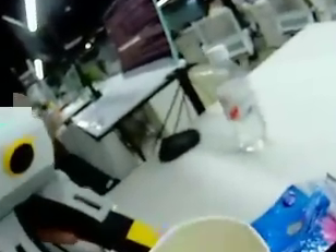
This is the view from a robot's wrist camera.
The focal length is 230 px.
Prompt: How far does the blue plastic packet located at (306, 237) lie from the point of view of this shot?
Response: 7 inches

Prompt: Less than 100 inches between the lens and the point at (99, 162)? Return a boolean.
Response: True

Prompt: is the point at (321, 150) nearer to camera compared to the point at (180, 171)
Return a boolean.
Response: True

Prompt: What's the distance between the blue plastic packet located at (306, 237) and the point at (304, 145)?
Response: 7 inches

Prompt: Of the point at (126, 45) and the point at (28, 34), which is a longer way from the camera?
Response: The point at (28, 34)

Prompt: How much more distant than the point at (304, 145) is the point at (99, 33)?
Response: 148 inches

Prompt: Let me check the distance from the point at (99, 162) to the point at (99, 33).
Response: 128 inches

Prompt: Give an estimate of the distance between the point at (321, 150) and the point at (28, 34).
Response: 74 inches

